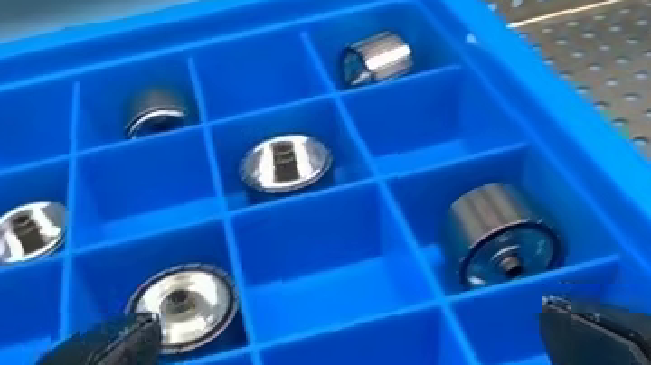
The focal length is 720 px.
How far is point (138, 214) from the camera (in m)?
0.30
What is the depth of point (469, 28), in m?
0.28
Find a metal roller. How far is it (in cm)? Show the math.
Pixel: (496, 239)
Opposite edges: (445, 251), (543, 218)
Apparent size = √((543 − 445)² + (251 − 218)²) = 103 px
Physical size ≈ 3.2 cm
Depth = focal length × physical size ÷ apparent size = 720 × 3.2 ÷ 103 = 22.4 cm
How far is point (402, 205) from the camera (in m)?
0.25
